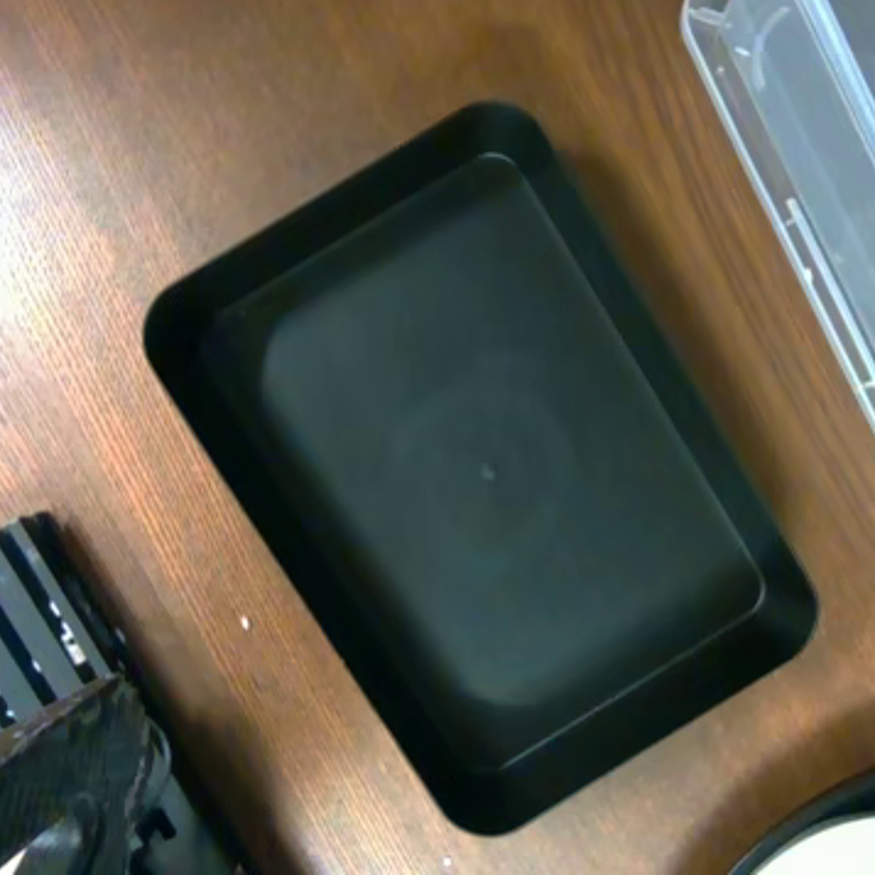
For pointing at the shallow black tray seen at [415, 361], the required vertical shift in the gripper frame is down.
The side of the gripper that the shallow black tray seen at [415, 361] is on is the left.
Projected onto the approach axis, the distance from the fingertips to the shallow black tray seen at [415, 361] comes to 271 mm.
